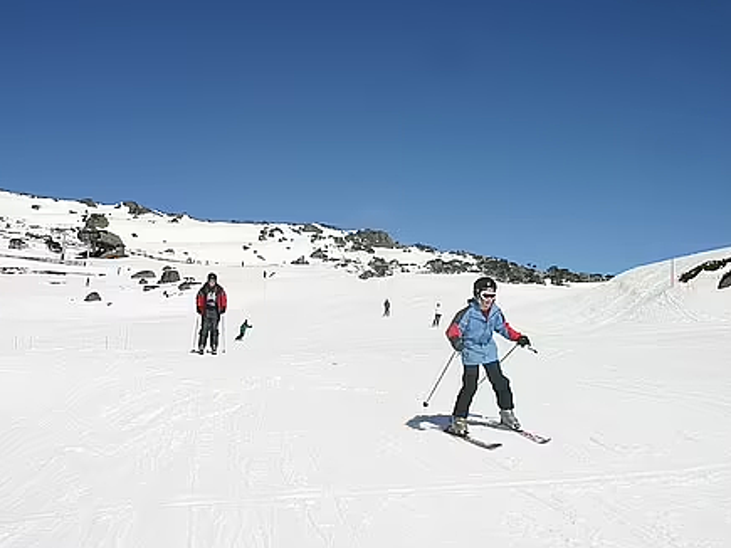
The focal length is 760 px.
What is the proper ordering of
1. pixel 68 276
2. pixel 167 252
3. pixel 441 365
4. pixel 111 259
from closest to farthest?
pixel 441 365, pixel 68 276, pixel 111 259, pixel 167 252

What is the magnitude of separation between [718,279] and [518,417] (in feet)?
84.7

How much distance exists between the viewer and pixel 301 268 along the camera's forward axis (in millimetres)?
65423

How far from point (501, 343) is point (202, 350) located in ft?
33.0

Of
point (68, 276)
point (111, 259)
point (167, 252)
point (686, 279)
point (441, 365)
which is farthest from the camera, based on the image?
point (167, 252)

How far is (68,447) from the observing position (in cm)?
810

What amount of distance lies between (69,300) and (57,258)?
68.4ft

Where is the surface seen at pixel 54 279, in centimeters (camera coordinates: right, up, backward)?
(-1823, -33, -4570)

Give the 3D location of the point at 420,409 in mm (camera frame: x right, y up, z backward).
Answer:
(790, -1911, -10853)

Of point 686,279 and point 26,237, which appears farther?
point 26,237

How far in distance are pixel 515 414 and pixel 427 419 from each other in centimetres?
114

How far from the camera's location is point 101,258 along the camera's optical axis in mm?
62796

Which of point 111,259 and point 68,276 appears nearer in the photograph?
point 68,276

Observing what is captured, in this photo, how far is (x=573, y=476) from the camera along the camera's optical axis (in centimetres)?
693

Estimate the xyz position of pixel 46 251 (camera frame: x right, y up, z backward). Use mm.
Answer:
(-26223, 1894, -63948)

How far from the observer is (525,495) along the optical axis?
6326mm

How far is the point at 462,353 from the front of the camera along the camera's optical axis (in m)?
8.87

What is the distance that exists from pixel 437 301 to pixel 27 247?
3866 centimetres

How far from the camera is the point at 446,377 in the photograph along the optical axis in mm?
14908

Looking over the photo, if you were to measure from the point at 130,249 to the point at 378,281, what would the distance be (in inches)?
1337

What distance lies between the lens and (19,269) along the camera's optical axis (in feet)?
160

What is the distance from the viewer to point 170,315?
37.8m
